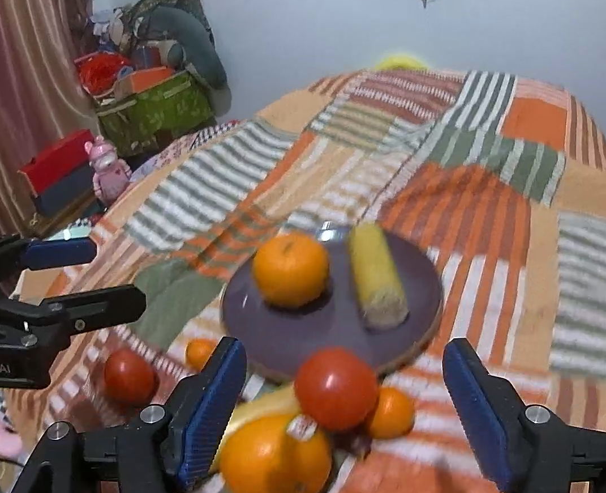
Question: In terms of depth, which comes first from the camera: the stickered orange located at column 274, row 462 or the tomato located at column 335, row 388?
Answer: the stickered orange

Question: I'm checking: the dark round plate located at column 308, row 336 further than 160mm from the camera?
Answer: yes

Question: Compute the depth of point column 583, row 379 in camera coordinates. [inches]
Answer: around 7.5in

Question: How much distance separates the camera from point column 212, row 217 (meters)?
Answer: around 0.460m

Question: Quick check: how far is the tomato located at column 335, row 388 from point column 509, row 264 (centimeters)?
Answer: around 21.7cm

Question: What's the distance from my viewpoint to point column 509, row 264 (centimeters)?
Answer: around 28.7cm

